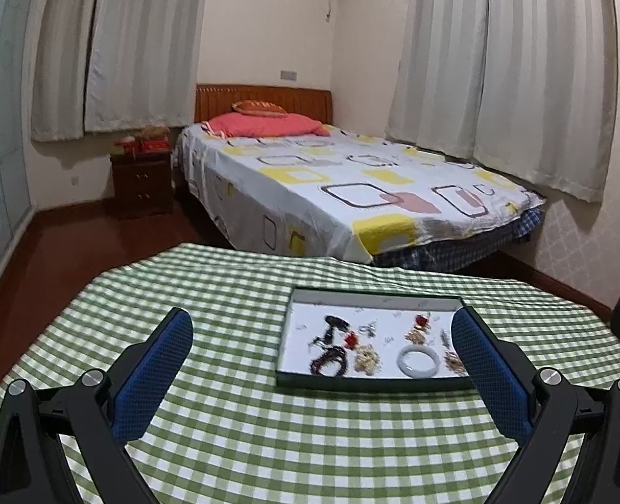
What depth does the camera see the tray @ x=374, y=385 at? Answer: 40.0 cm.
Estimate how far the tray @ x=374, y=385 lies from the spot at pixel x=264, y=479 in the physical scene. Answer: 19.6 cm.
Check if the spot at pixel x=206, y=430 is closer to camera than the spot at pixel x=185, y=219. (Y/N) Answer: Y.
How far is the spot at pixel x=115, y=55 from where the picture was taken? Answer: 164.6 cm.
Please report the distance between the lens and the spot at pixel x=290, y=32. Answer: 244.1 cm.
